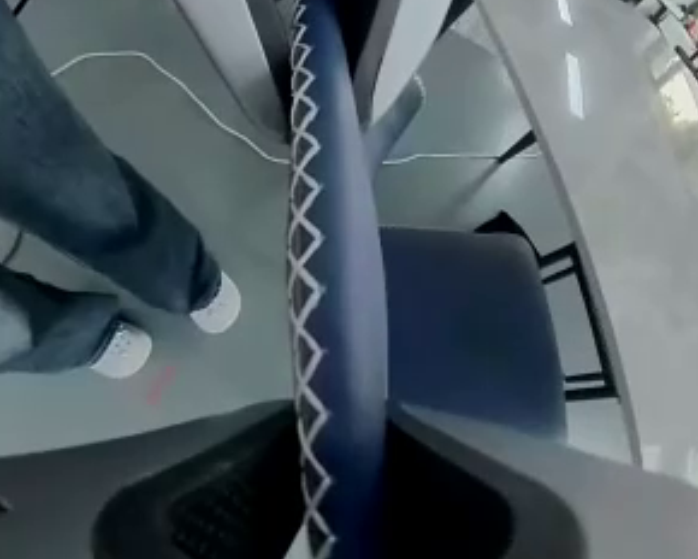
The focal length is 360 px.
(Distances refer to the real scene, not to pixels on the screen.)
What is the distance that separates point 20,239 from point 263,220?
0.710m

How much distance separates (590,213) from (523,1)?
318 millimetres

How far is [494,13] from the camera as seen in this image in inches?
12.49

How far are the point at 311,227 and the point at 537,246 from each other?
141.8 cm

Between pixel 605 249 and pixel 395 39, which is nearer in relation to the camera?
pixel 395 39

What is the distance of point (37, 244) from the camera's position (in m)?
0.830

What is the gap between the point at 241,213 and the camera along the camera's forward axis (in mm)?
1020

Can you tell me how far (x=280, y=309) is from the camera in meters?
0.985

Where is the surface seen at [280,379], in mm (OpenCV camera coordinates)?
(-177, 262, 939)

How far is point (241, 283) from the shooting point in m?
0.972

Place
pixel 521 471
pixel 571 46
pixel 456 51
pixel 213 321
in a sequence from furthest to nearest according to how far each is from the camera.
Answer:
pixel 456 51 → pixel 213 321 → pixel 571 46 → pixel 521 471

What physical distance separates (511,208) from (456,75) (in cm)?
68.6

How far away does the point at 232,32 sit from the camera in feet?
0.277

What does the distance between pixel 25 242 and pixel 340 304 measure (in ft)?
3.814

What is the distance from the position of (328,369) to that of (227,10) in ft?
0.322

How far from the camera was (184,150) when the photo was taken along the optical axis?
3.322ft

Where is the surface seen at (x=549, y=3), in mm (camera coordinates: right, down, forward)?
(285, -378, 382)

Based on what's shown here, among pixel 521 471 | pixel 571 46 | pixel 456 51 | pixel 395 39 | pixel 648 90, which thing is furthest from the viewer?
pixel 456 51

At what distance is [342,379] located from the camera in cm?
8.7

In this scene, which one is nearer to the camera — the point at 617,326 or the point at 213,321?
the point at 617,326

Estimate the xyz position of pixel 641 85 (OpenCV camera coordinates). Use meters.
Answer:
(0.428, -0.268, 0.394)

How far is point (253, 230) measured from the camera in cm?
101.8
